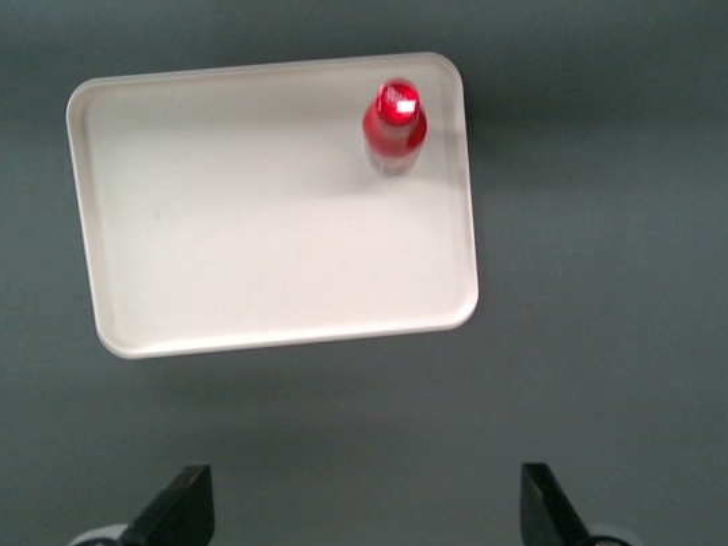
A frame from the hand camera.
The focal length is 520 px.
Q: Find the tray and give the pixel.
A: (224,224)
